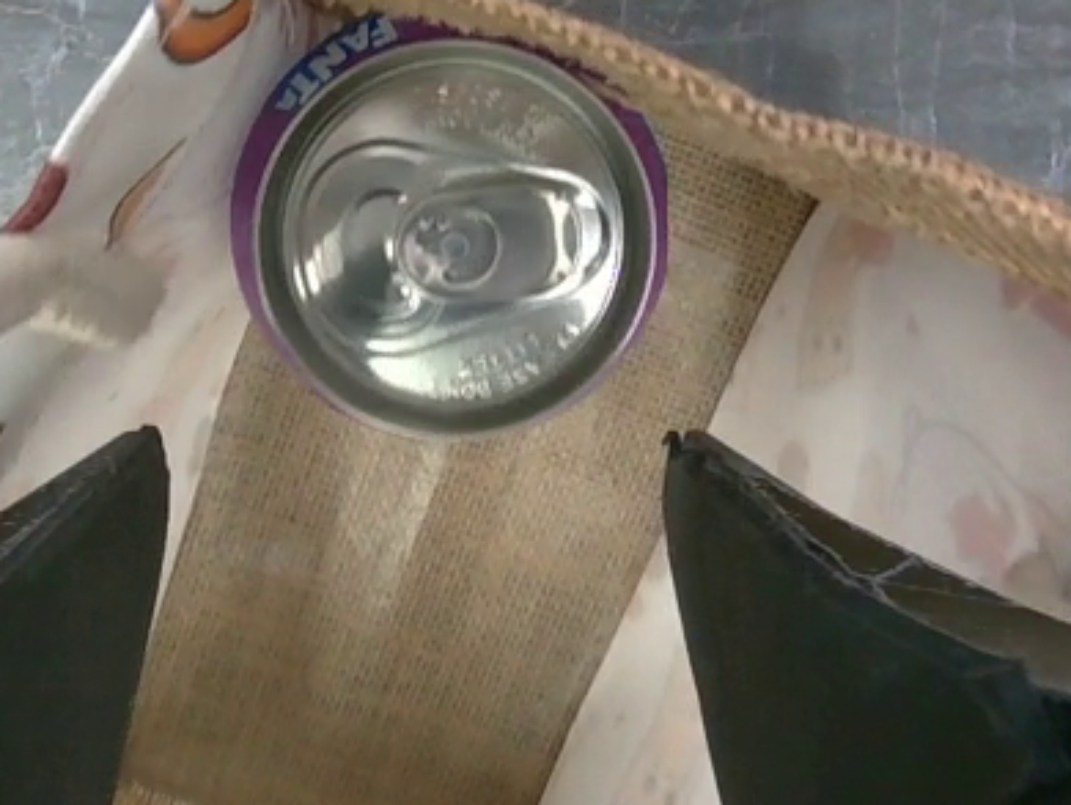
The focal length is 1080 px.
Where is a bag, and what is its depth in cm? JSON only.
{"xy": [416, 770], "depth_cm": 28.8}
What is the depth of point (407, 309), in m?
0.146
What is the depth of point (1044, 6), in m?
0.245
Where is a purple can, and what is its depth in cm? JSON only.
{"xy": [454, 212], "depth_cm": 14.3}
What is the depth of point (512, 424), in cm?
15.1
